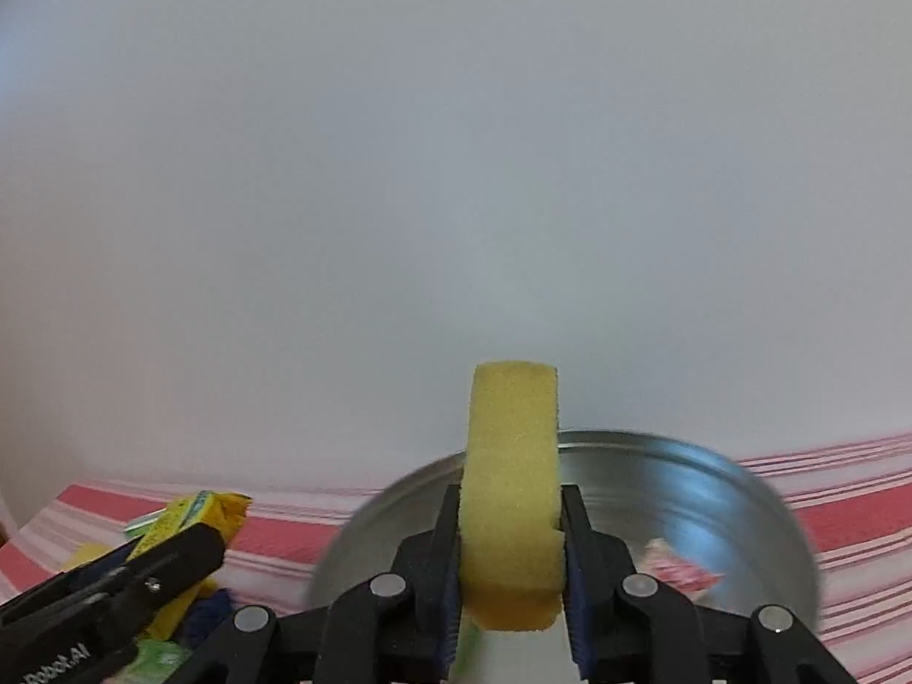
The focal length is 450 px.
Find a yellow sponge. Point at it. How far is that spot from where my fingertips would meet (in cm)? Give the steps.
Where the fingertips would meet: at (510, 516), depth ≈ 12.9 cm
Yellow sponge: at (509, 507), depth ≈ 9.9 cm
Ahead = object depth - fingertip depth = 9.9 - 12.9 = -3.0 cm
Right of the fingertips ≈ 0.0 cm
Down from the fingertips ≈ -1.1 cm
Straight-line distance = sqrt(ahead^2 + right^2 + down^2) = sqrt((-3.0)^2 + 0.0^2 + (-1.1)^2) = 3.2 cm
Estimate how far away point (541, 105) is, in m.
0.272
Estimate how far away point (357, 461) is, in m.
0.418
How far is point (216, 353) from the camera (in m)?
0.393
